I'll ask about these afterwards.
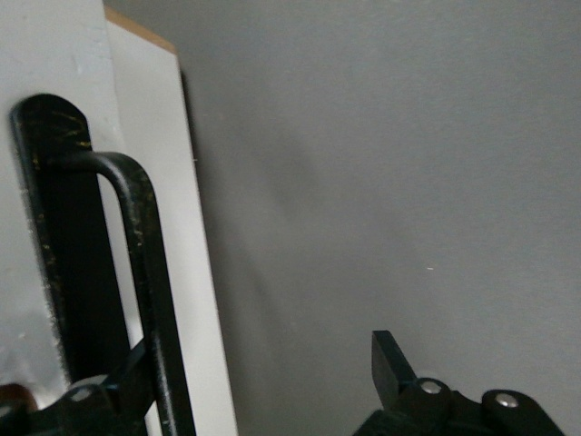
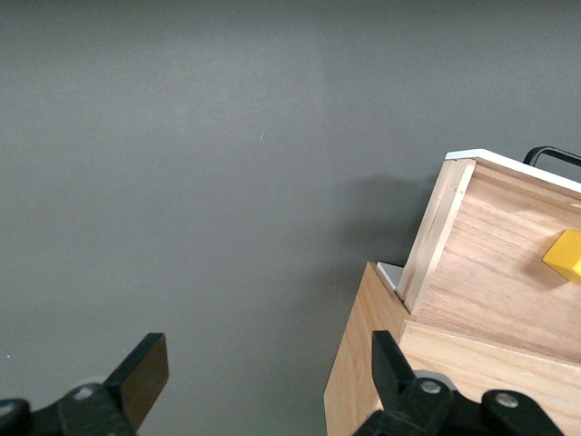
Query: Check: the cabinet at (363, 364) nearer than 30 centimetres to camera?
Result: no
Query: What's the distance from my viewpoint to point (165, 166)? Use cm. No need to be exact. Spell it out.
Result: fifty-four centimetres
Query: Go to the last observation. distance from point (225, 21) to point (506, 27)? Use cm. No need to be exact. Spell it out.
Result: thirty-nine centimetres
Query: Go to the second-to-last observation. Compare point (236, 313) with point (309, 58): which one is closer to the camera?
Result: point (309, 58)
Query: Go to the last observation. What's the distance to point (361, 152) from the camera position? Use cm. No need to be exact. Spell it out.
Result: fifty-three centimetres
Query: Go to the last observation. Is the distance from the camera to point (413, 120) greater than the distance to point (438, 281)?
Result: yes
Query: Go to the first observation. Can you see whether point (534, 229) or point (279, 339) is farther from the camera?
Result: point (279, 339)
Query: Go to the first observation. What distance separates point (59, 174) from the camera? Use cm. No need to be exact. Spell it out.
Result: thirteen centimetres
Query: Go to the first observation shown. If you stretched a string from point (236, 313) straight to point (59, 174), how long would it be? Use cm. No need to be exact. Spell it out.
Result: twenty centimetres
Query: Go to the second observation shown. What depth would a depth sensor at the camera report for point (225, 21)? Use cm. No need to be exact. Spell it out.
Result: forty-nine centimetres
